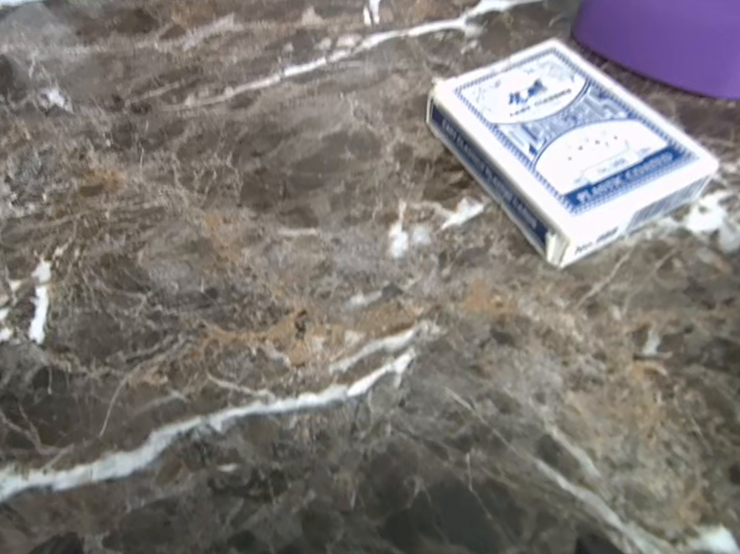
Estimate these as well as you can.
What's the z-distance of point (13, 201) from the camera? ~22.5 cm.
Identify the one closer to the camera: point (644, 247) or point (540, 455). Point (540, 455).
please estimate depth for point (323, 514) ~15.0 cm.
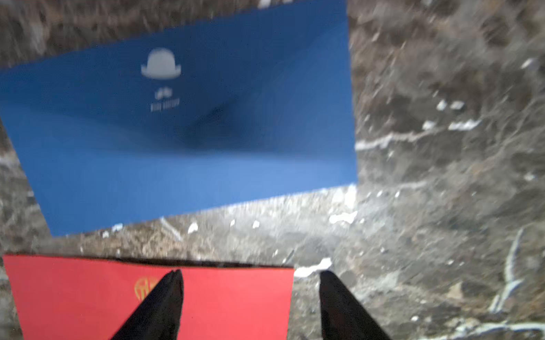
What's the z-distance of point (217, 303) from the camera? ~18.8 cm.
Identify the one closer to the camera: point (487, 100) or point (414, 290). Point (487, 100).
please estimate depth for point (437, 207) ~17.9 cm.
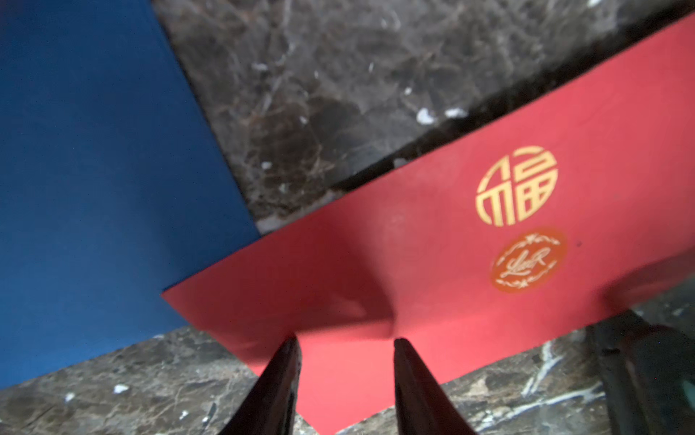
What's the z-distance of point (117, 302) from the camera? ~7.4 cm.
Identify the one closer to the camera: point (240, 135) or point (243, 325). Point (240, 135).
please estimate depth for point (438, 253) ~8.4 cm.
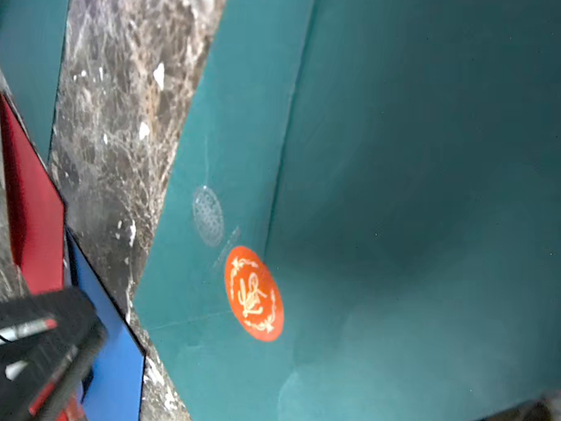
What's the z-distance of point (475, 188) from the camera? ~7.6 cm.
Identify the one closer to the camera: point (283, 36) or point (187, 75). Point (283, 36).
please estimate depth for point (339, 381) ~11.8 cm.
